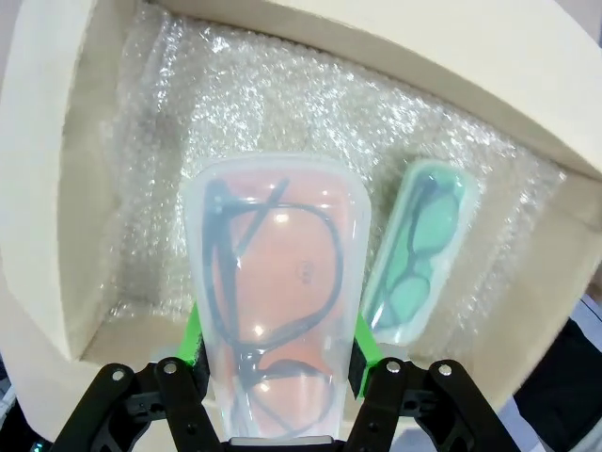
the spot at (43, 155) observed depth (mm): 147
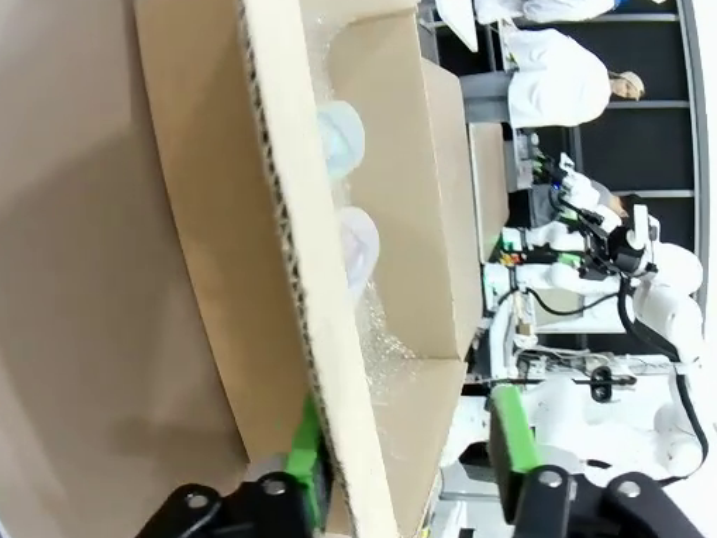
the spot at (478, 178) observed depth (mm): 2111
